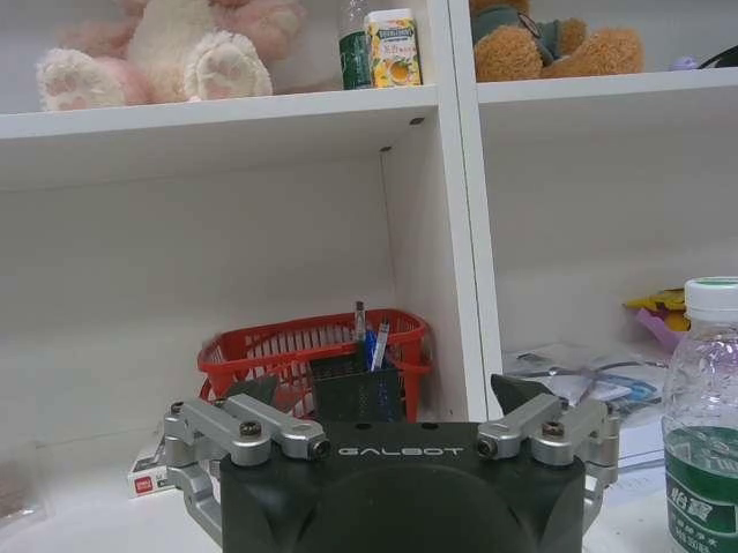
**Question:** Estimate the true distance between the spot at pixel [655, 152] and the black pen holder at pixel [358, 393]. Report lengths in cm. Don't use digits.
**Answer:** Sixty-three centimetres.

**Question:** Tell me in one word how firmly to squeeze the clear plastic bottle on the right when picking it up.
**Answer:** Gently

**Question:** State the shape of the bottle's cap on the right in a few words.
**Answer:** A short, round cylinder

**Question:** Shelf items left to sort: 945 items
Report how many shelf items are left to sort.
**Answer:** There are 945 items left to sort.

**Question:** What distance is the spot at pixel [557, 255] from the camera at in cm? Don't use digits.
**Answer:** Sixty-nine centimetres.

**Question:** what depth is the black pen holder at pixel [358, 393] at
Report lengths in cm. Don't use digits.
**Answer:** Thirty-seven centimetres.

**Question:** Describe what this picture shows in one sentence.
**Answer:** A robot gripper faces white shelves holding plush toys, a red basket, a dark pen holder with pens, a plastic bottle with a green label and a few other items.

